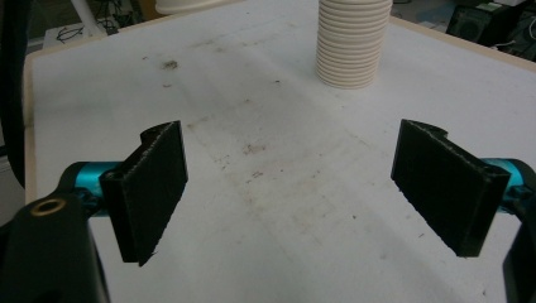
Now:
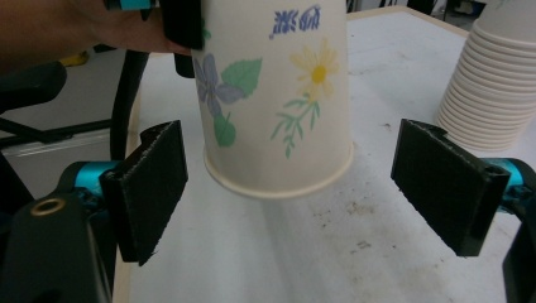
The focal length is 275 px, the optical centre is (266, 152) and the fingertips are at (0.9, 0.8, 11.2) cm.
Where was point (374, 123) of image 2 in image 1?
[266, 81]
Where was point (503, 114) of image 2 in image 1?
[358, 54]
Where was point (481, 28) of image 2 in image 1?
out of view
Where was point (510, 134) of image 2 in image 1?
[368, 70]
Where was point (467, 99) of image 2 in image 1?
[331, 47]
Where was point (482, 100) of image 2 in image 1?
[341, 46]
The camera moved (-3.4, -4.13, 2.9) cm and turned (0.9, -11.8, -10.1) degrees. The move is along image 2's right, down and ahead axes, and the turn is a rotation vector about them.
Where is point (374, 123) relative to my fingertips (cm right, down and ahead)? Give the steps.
In image 1: (266, 81)
Lens distortion: small
Without the rotation = (266, 81) rotated by (-0.9, 11.8, 10.1) degrees = (336, 90)
Shift in x = 336 - 374 = -38 px
Pixels from centre = 336 - 266 = 70 px
Depth = (focal length · move right - pixels from centre · move ahead) / shift = (275 · (-3.4) - 70 · 2.9) / (-38) = (-935 - 203) / (-38) = -1138 / (-38) = 29.9 cm
Right of the camera = (x - centre x) · depth / focal length = (374 - 266) · 29.9 / 275 = 11.7 cm
Down from the camera = (y - centre y) · depth / focal length = (123 - 152) · 29.9 / 275 = -3.2 cm
From the fingertips = (right, down, depth) - fingertips = (11.7, -3.2, 29.9) - (0.9, 0.8, 11.2) = (10.8, -4.0, 18.7) cm
Is that point where the fingertips would close? no
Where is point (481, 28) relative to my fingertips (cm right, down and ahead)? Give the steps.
In image 1: out of view, so can't triangulate
Depth by eye ≈ 21.6 cm
Right of the camera = (x - centre x) · depth / focal length = (481 - 266) · 21.6 / 275 = 16.9 cm
Down from the camera = (y - centre y) · depth / focal length = (28 - 152) · 21.6 / 275 = -9.7 cm
From the fingertips = (right, down, depth) - fingertips = (16.9, -9.7, 21.6) - (0.9, 0.8, 11.2) = (16.0, -10.5, 10.4) cm
Is that point where the fingertips would close? no
